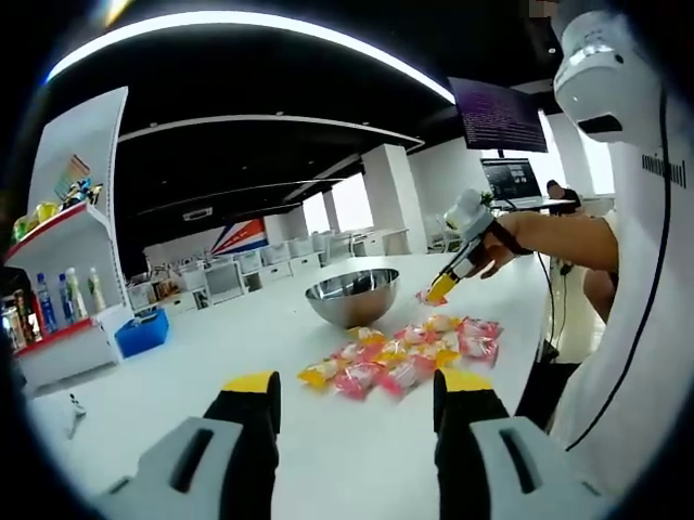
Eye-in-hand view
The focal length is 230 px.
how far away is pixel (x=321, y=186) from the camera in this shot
~562 cm
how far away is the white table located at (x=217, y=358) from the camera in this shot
~41 cm
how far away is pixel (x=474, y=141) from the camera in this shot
~77 cm
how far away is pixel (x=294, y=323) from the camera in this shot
~56 cm
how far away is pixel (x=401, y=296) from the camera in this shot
~59 cm
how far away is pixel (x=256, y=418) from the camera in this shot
~7 cm
